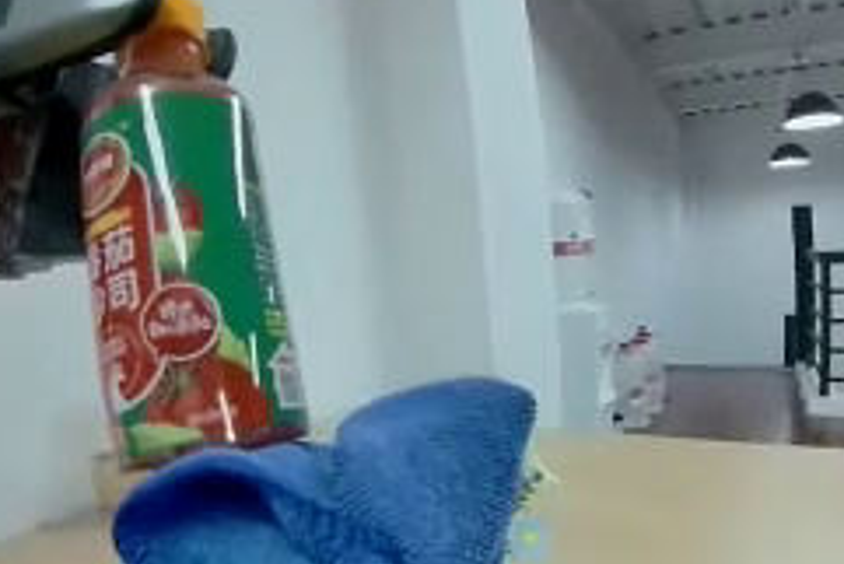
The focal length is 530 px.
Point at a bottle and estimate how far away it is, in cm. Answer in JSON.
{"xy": [180, 253], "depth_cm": 11.7}
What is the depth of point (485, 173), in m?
1.333
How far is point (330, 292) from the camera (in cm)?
124.9
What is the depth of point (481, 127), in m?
1.325
